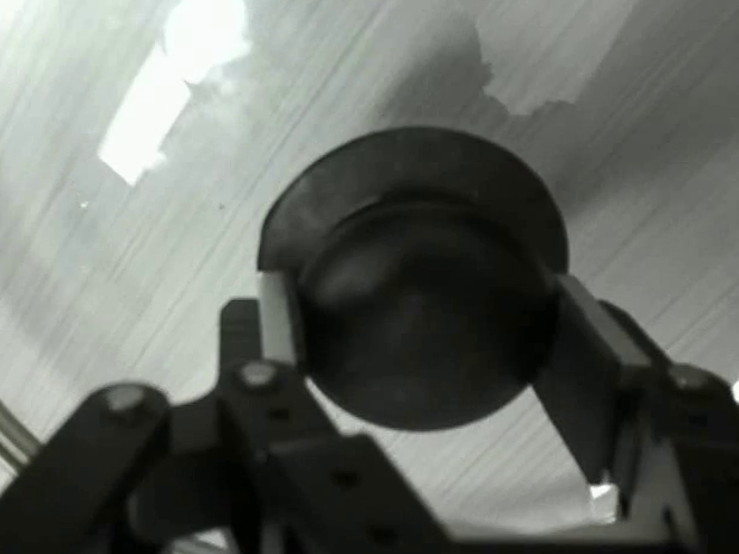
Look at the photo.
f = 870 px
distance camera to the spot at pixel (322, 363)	15.4 centimeters
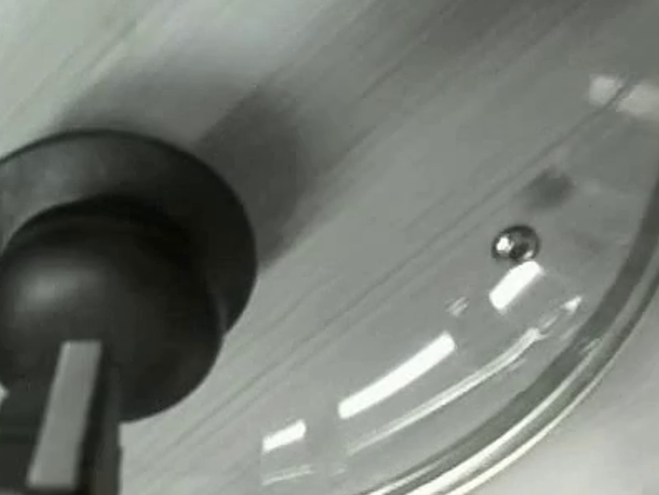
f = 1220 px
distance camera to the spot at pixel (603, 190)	27.6 centimeters
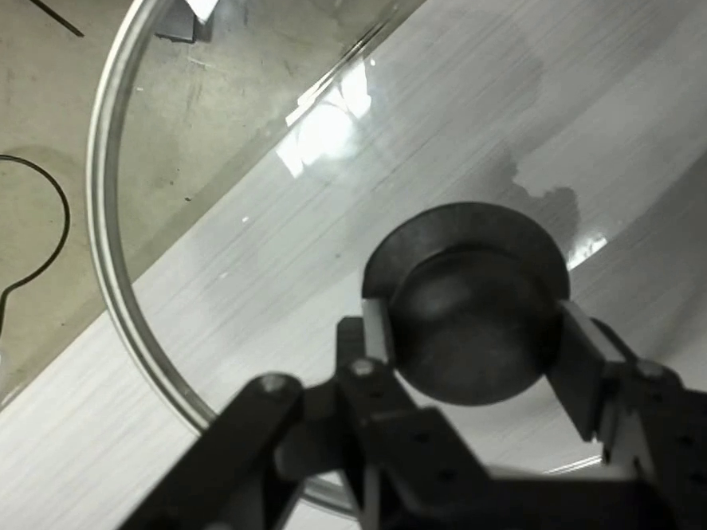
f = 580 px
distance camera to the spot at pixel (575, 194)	28.1 centimeters
